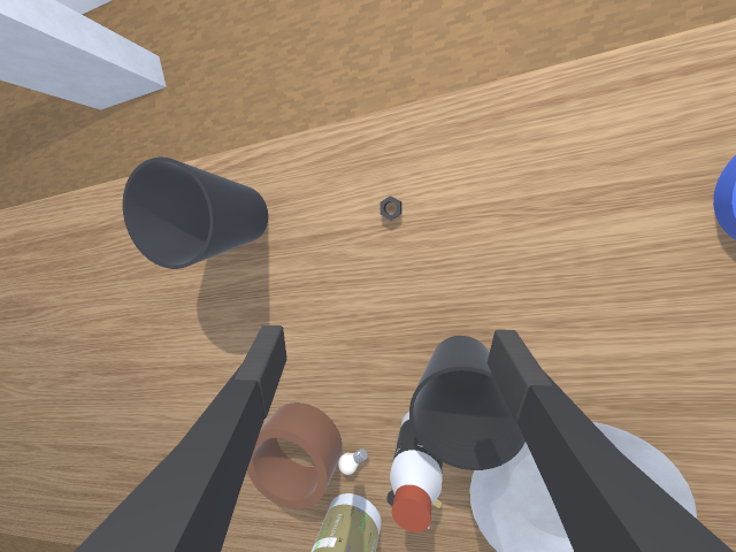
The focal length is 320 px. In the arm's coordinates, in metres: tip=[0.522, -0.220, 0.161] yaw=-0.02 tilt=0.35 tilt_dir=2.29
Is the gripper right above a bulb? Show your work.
Bulb: pixel (351, 461)
Where the gripper would land: (419, 276)
Error right in the picture ≈ -0.063 m
Error up in the picture ≈ -0.211 m
Picture right, in the arm's axes = (cos(yaw), sin(yaw)) = (cos(-0.02), sin(-0.02)) = (1.000, -0.020)
Picture up, in the arm's axes = (-sin(yaw), cos(yaw)) = (0.020, 1.000)
Move = error right * picture right + error up * picture up = -0.063 * (1.000, -0.020) + (-0.211) * (0.020, 1.000) = (-0.067, -0.210) m
New position = tip + move = (0.522, -0.220) + (-0.067, -0.210) = (0.455, -0.430) m
Distance to move = sqrt((-0.067)^2 + (-0.210)^2) = 0.220 m
Lined up (within 0.02 m)? 0.220 >= 0.02, so no
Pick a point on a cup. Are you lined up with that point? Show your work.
Cup: pixel (464, 408)
Where the gripper would land: (419, 276)
Error right in the picture ≈ 0.049 m
Error up in the picture ≈ -0.116 m
Picture right, in the arm's axes = (cos(yaw), sin(yaw)) = (cos(-0.02), sin(-0.02)) = (1.000, -0.020)
Picture up, in the arm's axes = (-sin(yaw), cos(yaw)) = (0.020, 1.000)
Move = error right * picture right + error up * picture up = 0.049 * (1.000, -0.020) + (-0.116) * (0.020, 1.000) = (0.047, -0.117) m
New position = tip + move = (0.522, -0.220) + (0.047, -0.117) = (0.569, -0.337) m
Distance to move = sqrt(0.047^2 + (-0.117)^2) = 0.126 m
Lined up (within 0.02 m)? 0.126 >= 0.02, so no
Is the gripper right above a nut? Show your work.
Nut: pixel (385, 202)
Where the gripper would land: (419, 276)
Error right in the picture ≈ -0.034 m
Error up in the picture ≈ 0.068 m
Picture right, in the arm's axes = (cos(yaw), sin(yaw)) = (cos(-0.02), sin(-0.02)) = (1.000, -0.020)
Picture up, in the arm's axes = (-sin(yaw), cos(yaw)) = (0.020, 1.000)
Move = error right * picture right + error up * picture up = -0.034 * (1.000, -0.020) + 0.068 * (0.020, 1.000) = (-0.033, 0.069) m
New position = tip + move = (0.522, -0.220) + (-0.033, 0.069) = (0.489, -0.151) m
Distance to move = sqrt((-0.033)^2 + 0.069^2) = 0.076 m
Lined up (within 0.02 m)? 0.076 >= 0.02, so no
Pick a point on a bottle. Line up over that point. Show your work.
Bottle: pixel (414, 481)
Where the gripper would land: (419, 276)
Error right in the picture ≈ 0.011 m
Error up in the picture ≈ -0.151 m
Picture right, in the arm's axes = (cos(yaw), sin(yaw)) = (cos(-0.02), sin(-0.02)) = (1.000, -0.020)
Picture up, in the arm's axes = (-sin(yaw), cos(yaw)) = (0.020, 1.000)
Move = error right * picture right + error up * picture up = 0.011 * (1.000, -0.020) + (-0.151) * (0.020, 1.000) = (0.008, -0.151) m
New position = tip + move = (0.522, -0.220) + (0.008, -0.151) = (0.530, -0.371) m
Distance to move = sqrt(0.008^2 + (-0.151)^2) = 0.151 m
Lined up to begin with (within 0.02 m)? 0.151 >= 0.02, so no
